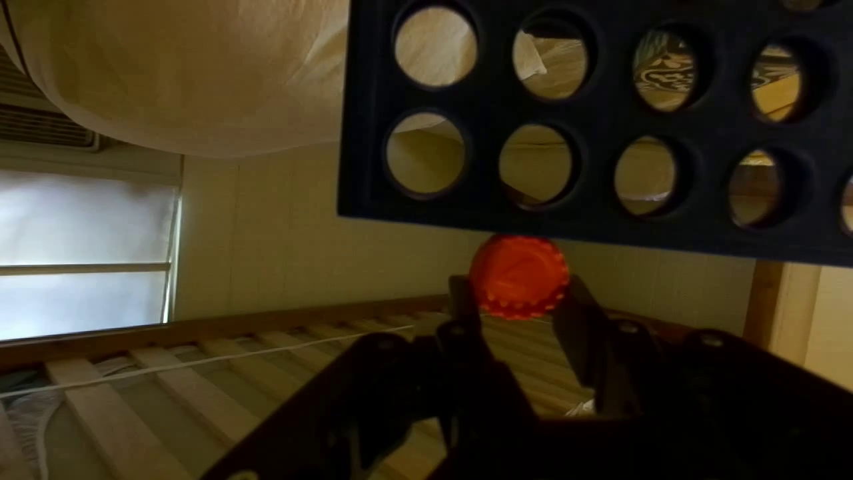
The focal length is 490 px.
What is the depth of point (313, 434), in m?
0.09
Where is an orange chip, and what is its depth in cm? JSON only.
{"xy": [520, 273], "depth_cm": 15.9}
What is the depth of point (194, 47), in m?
0.38
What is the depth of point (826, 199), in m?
0.15
